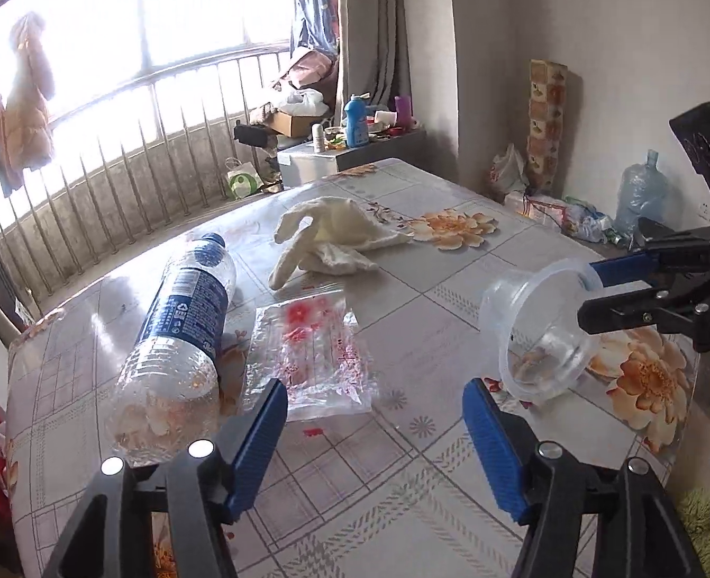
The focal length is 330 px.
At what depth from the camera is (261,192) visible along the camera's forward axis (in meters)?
2.084

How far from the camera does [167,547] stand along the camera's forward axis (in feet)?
0.373

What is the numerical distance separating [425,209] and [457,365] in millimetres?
257

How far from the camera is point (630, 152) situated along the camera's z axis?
42.41 inches

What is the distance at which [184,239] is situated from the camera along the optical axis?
431 millimetres

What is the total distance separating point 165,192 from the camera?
6.186ft

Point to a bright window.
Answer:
[123, 18]

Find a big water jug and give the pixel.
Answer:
[641,188]

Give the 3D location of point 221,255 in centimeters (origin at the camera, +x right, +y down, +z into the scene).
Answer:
(-11.8, -3.1, 27.1)

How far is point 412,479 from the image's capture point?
0.480 ft

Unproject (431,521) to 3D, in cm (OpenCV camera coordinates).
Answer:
(3.6, 11.2, 12.5)

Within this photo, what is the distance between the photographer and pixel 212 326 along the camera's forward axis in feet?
0.665

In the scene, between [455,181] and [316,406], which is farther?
[455,181]

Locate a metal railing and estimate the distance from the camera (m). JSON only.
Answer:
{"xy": [170, 108], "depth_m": 1.643}

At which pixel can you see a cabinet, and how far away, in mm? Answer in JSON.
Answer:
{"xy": [371, 148], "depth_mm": 1115}

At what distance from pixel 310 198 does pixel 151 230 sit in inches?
78.70

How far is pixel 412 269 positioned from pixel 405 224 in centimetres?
9.8

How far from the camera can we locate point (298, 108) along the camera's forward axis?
141.7 cm

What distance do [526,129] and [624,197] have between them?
0.626m

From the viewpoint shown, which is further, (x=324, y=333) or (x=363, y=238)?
(x=363, y=238)

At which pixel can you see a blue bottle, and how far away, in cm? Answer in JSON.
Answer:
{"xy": [356, 122], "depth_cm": 104.3}

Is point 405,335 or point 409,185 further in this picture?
point 409,185

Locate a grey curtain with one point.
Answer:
(371,18)
